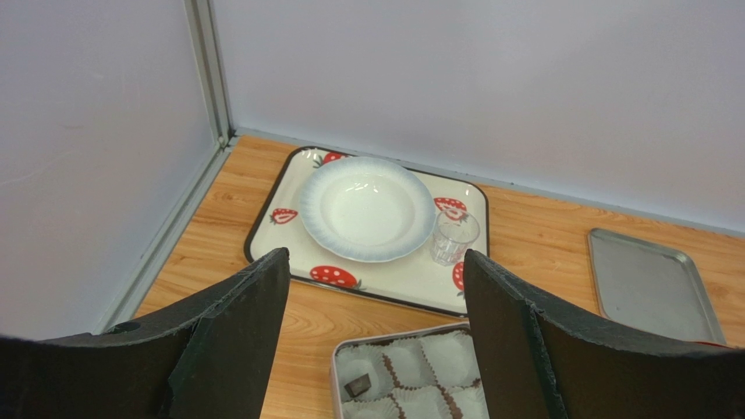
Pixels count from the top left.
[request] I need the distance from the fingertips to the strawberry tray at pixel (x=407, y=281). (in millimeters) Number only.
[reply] 405
